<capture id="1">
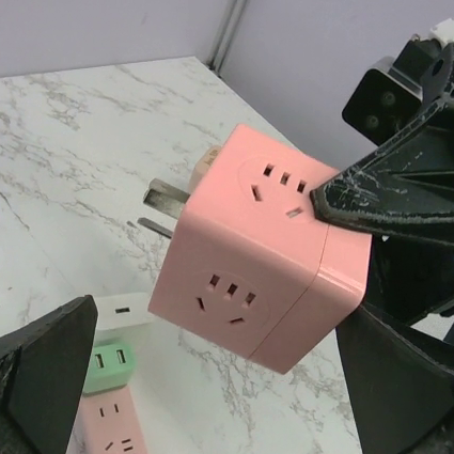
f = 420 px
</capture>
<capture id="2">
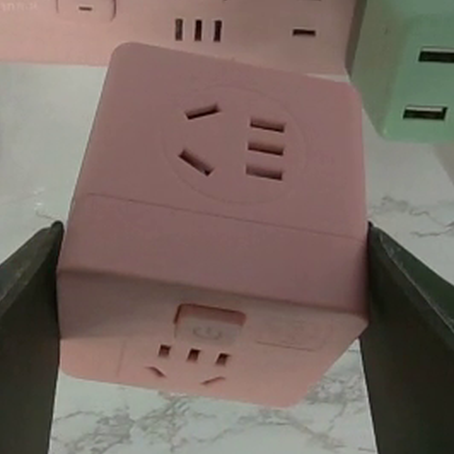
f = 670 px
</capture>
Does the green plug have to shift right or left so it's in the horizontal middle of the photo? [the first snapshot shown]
right
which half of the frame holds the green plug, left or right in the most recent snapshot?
right
